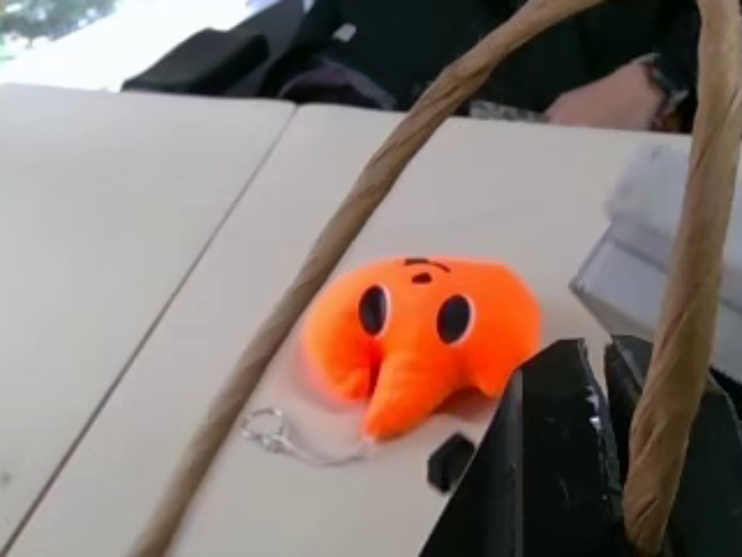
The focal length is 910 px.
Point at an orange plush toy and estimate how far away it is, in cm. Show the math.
Location: (403, 333)
Edge pixels: (321, 375), (529, 290)
Size in pixels = √((529 − 321)² + (375 − 290)²) = 225 px
True size ≈ 9.6 cm
Distance = focal length × true size / size in pixels = 910 × 9.6 / 225 = 38.8 cm
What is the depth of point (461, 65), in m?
0.107
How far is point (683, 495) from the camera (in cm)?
6.7
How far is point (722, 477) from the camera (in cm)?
6.9
